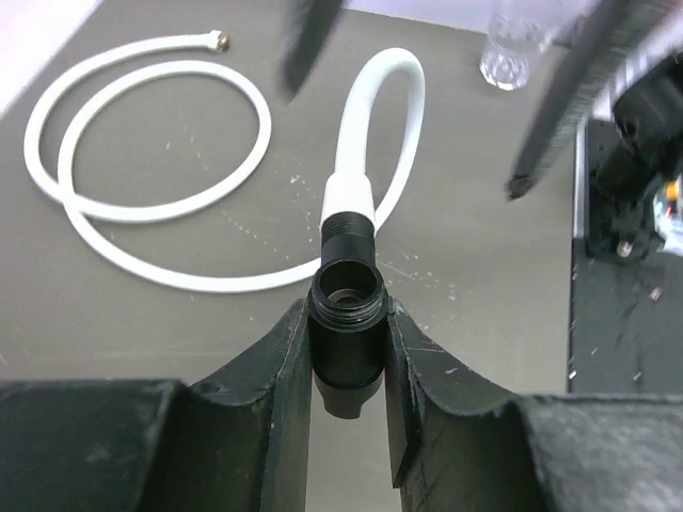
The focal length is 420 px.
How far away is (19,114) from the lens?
20.57 inches

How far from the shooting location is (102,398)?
0.036 metres

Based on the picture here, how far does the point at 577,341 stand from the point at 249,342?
1.020 ft

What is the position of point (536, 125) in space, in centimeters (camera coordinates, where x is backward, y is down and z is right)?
(-13.0, -4.1, 5.9)

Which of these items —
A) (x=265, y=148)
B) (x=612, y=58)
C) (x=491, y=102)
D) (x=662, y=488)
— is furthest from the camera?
(x=491, y=102)

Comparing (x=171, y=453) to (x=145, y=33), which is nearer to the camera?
(x=171, y=453)

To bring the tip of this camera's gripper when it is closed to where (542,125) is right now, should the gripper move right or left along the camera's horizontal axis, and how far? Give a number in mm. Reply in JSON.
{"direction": "right", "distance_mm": 58}

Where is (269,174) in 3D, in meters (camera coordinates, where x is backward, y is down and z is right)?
(-0.481, -0.095, -0.089)

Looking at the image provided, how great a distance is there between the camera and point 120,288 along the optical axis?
0.415 m

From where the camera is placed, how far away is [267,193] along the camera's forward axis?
0.469m

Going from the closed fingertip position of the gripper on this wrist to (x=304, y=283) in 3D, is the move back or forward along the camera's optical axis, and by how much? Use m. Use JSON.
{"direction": "forward", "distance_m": 0.270}

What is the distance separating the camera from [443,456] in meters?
0.053

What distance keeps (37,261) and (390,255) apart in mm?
365

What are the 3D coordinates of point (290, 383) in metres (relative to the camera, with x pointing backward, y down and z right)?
(-0.083, 0.025, -0.011)

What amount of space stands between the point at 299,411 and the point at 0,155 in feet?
1.923

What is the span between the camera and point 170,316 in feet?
1.319

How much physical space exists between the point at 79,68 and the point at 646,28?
64.9cm

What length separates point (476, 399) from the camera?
0.221ft

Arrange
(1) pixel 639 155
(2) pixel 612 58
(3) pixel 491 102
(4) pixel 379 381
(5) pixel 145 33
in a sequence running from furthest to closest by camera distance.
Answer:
(5) pixel 145 33
(3) pixel 491 102
(1) pixel 639 155
(4) pixel 379 381
(2) pixel 612 58

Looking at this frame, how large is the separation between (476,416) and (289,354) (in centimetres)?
6.0

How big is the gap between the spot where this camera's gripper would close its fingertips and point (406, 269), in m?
0.284

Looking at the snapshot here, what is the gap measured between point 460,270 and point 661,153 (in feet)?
0.669

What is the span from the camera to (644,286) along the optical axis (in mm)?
415

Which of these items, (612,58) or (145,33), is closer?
(612,58)

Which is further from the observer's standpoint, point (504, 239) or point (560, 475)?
point (504, 239)

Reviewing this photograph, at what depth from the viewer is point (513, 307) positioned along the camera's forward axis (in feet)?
1.344

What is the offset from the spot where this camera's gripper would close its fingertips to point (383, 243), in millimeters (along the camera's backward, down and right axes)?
(-292, -33, 38)
